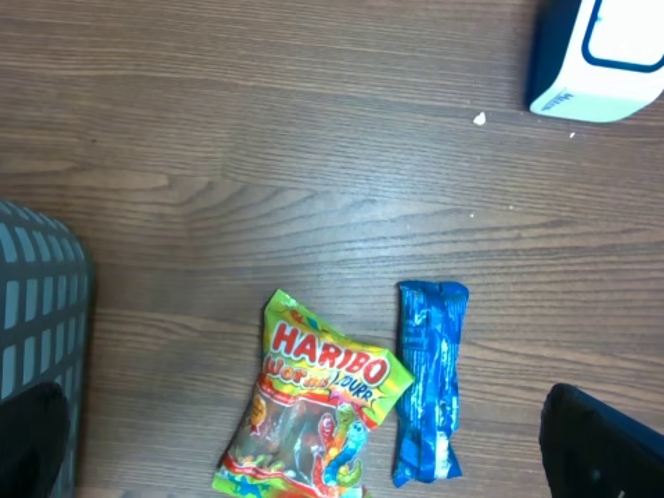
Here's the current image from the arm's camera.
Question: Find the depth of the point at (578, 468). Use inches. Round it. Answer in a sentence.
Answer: The point at (578, 468) appears at a camera distance of 3 in.

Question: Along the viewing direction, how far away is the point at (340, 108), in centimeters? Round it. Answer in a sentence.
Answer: Relative to the camera, the point at (340, 108) sits at a depth of 41 cm.

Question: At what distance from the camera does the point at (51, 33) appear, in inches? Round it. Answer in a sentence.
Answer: The point at (51, 33) sits 15 in from the camera.

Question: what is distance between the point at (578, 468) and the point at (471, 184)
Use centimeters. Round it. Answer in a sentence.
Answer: Going straight from the point at (578, 468) to the point at (471, 184) covers 37 cm.

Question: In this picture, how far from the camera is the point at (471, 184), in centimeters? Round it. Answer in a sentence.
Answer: Seen from the camera, the point at (471, 184) lies at a depth of 42 cm.

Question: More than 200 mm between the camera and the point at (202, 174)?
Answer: yes

